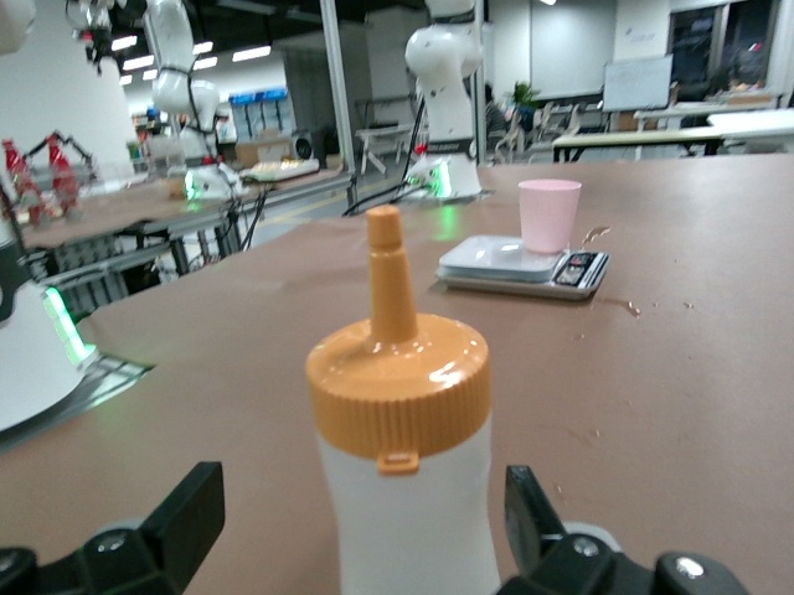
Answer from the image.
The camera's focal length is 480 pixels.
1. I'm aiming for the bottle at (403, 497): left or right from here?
right
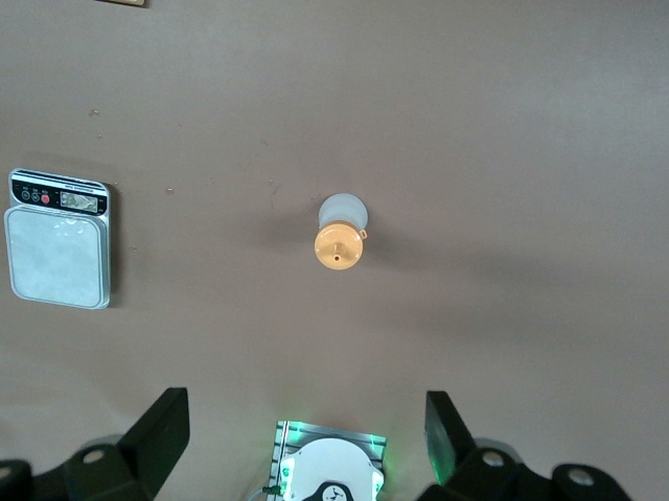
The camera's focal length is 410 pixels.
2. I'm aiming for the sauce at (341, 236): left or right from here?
right
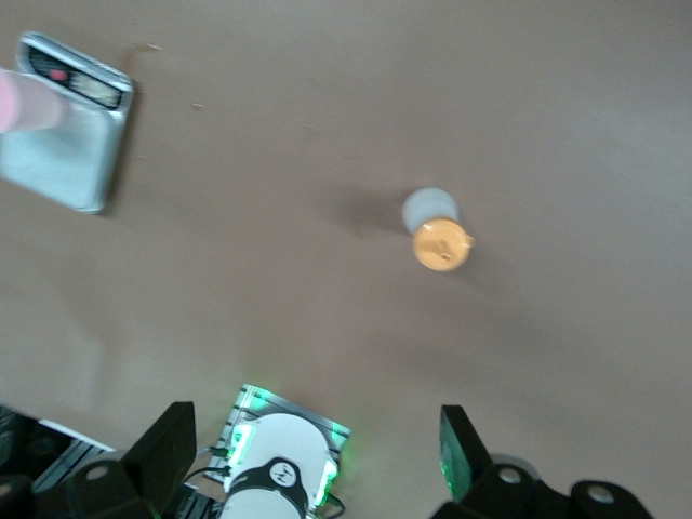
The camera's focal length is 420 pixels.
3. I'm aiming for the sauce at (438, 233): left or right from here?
right
